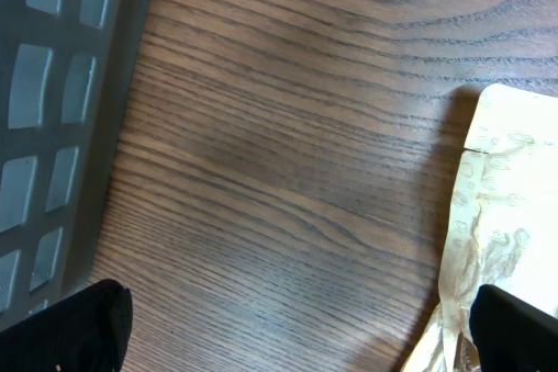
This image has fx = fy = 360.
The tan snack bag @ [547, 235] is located 9.3cm from the end effector's fingertips.
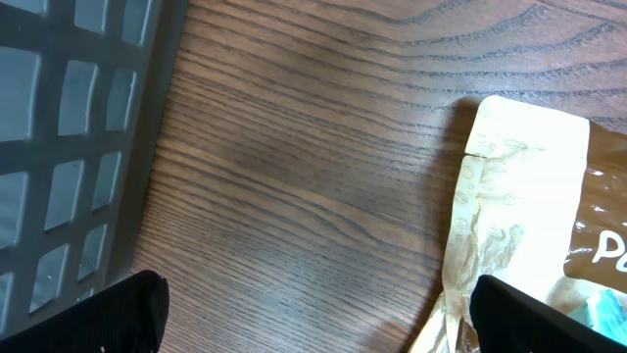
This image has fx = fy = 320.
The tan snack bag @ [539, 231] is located 9.3cm from the end effector's fingertips.
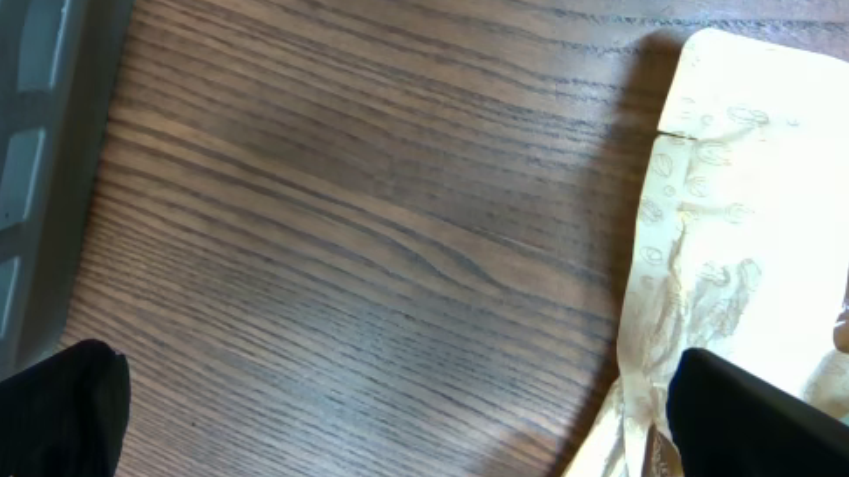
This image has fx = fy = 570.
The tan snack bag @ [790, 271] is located 9.3cm from the end effector's fingertips.
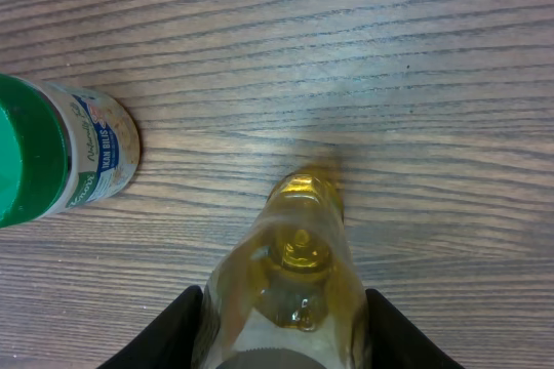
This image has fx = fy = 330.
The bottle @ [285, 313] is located 2.0cm from the end effector's fingertips.
